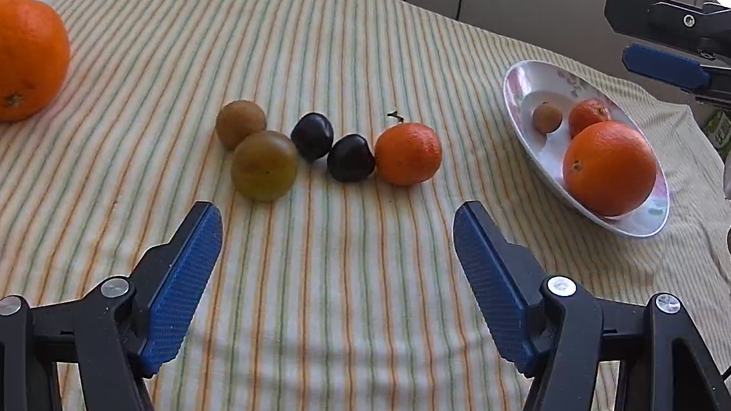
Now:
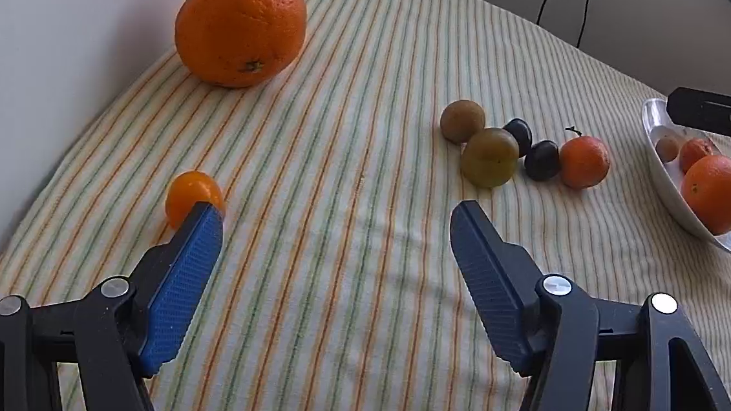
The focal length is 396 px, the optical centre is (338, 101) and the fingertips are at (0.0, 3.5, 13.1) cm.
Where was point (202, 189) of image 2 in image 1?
out of view
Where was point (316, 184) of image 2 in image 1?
[68, 215]
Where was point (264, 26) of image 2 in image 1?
[7, 60]
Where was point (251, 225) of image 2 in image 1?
[8, 261]
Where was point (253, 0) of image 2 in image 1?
out of view
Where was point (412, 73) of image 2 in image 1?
[202, 76]
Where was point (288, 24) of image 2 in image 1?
[32, 53]
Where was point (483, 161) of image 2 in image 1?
[249, 173]
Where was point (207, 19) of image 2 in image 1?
out of view
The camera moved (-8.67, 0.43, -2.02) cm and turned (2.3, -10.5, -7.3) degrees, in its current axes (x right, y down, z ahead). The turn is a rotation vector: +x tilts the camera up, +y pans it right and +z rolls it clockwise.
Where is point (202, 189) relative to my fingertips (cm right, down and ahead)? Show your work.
Match in image 1: out of view, so can't triangulate
Estimated depth ≈ 13.3 cm
Right of the camera ≈ -4.8 cm
Down from the camera ≈ 3.1 cm
Offset = (right, down, depth) − fingertips = (-4.8, 3.1, 13.3) − (0.0, 3.5, 13.1) = (-4.8, -0.4, 0.2) cm
Would the fingertips close on that exact spot? maybe
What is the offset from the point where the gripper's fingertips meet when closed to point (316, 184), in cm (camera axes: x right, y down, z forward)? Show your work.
Match in image 1: (68, 215)
Lens distortion: too large to triangulate
Estimated depth ≈ 17.7 cm
Right of the camera = (x − centre x) × depth ÷ focal length = (316 − 338) × 17.7 ÷ 396 = -1.0 cm
Down from the camera = (y − centre y) × depth ÷ focal length = (184 − 101) × 17.7 ÷ 396 = 3.7 cm
Offset = (right, down, depth) − fingertips = (-1.0, 3.7, 17.7) − (0.0, 3.5, 13.1) = (-1.0, 0.2, 4.6) cm
Would the fingertips close on that exact spot? no
